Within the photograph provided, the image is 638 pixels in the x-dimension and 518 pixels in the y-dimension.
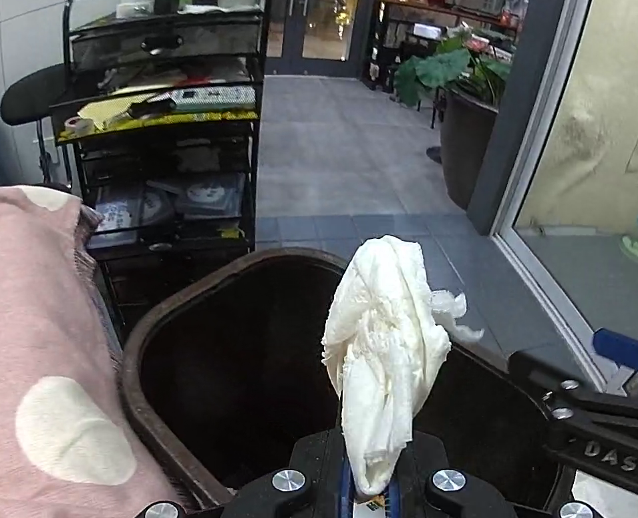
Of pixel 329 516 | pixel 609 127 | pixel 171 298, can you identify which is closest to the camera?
pixel 329 516

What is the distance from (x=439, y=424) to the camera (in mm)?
330

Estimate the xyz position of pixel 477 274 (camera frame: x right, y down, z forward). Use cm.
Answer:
(56.7, 4.8, 140.1)

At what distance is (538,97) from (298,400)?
1.305 meters

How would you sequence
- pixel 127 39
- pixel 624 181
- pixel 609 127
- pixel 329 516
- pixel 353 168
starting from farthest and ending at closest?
1. pixel 353 168
2. pixel 624 181
3. pixel 609 127
4. pixel 127 39
5. pixel 329 516

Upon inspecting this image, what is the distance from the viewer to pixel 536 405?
0.249m

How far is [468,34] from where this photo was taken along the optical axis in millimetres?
1996

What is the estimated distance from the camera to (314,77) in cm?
401.1

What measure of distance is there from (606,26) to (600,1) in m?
0.105

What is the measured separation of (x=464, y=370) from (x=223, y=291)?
197mm

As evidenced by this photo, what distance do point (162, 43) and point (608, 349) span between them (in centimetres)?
68.9

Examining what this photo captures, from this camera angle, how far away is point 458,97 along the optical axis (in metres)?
1.732

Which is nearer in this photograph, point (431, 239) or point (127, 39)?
point (127, 39)

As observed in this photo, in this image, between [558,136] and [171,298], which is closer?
[171,298]

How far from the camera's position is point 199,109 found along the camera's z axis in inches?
21.74

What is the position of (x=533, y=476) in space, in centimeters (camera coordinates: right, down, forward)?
(15.3, 15.7, 23.7)

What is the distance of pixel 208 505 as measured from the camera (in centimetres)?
18.0

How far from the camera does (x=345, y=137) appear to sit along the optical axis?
2.668m

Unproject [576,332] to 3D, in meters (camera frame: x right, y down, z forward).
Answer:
(0.841, 0.230, 1.143)

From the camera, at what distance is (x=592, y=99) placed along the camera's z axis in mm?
1197

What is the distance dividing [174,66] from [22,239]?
0.503m

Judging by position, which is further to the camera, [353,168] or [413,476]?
[353,168]

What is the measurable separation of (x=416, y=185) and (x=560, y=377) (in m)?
2.124
